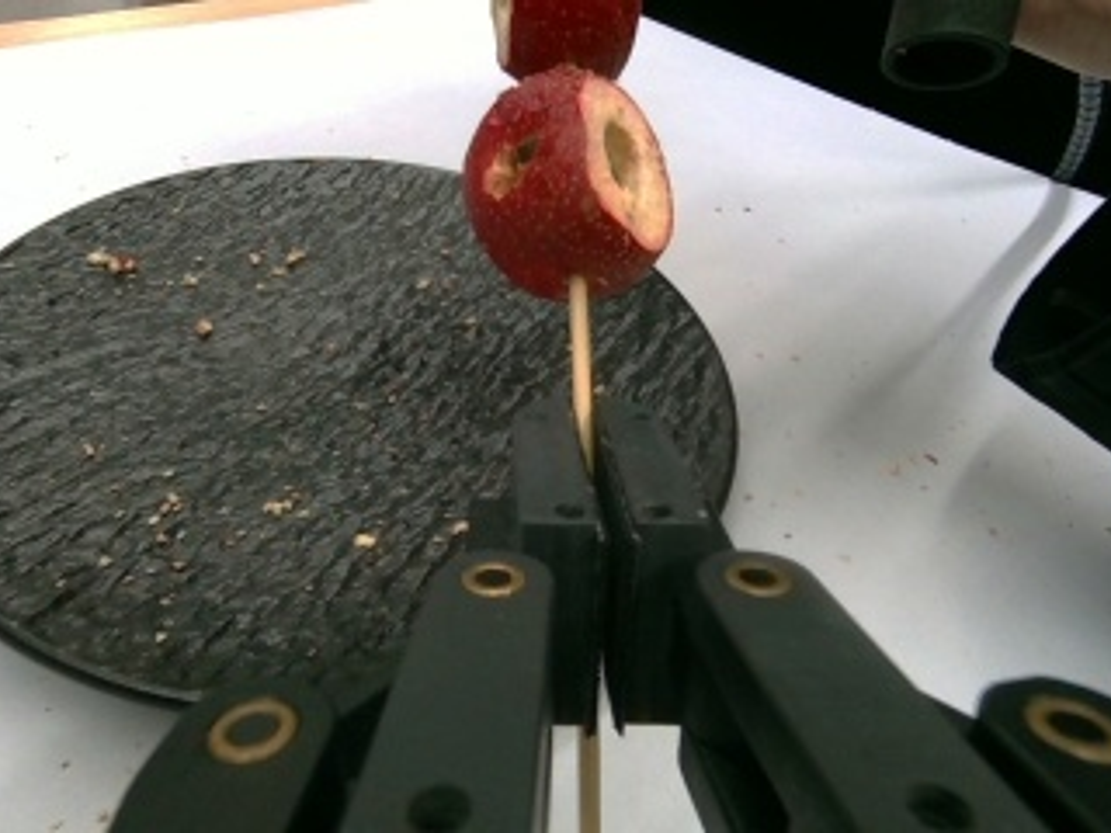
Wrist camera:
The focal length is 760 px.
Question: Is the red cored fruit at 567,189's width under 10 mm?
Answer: no

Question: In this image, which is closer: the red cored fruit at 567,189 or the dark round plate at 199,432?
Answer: red cored fruit

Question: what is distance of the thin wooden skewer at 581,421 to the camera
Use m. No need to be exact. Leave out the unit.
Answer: 0.10

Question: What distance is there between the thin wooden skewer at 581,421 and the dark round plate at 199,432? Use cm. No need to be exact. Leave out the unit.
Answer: 12

